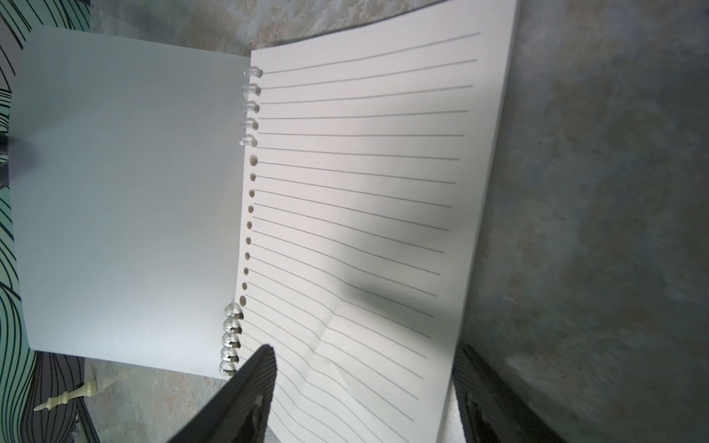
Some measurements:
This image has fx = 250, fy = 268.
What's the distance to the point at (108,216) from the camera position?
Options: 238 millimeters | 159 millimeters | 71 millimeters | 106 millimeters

159 millimeters

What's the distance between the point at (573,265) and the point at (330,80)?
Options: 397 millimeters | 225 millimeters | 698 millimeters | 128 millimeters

128 millimeters

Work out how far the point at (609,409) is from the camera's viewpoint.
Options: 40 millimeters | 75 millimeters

75 millimeters

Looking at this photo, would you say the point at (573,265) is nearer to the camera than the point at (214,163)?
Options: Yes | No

Yes

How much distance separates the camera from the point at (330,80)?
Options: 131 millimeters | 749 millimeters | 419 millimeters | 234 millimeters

131 millimeters

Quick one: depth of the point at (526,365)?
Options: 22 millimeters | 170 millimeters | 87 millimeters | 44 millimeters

87 millimeters

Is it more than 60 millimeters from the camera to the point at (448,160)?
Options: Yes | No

Yes

